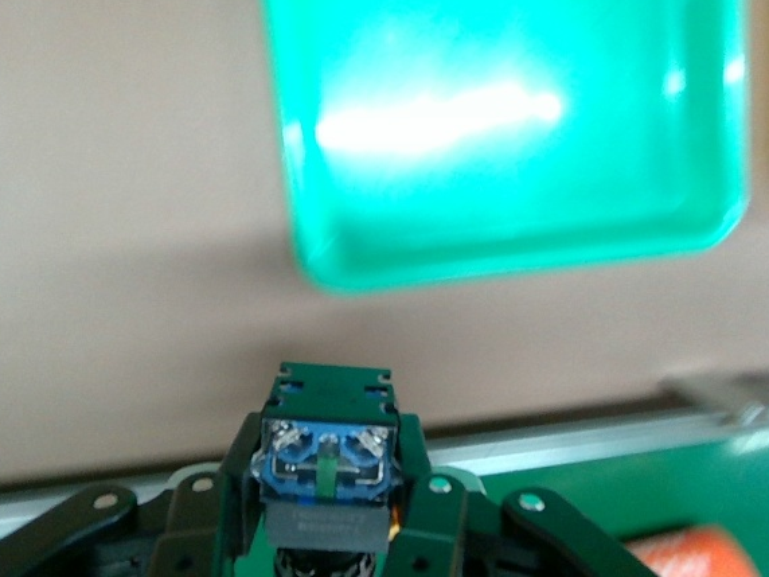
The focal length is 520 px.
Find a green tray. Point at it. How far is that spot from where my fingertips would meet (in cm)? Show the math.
Where the fingertips would meet: at (336, 445), depth ≈ 16.4 cm
Green tray: at (506, 100), depth ≈ 30.2 cm
Forward = object depth - fingertip depth = 30.2 - 16.4 = 13.8 cm
Right of the fingertips ≈ 9.0 cm
Down from the fingertips ≈ -15.0 cm
Total distance = √(forward² + right² + down²) = √(13.8² + 9.0² + (-15.0)²) = 22.3 cm
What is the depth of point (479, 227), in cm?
31.1
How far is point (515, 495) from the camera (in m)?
0.111
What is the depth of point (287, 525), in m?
0.121
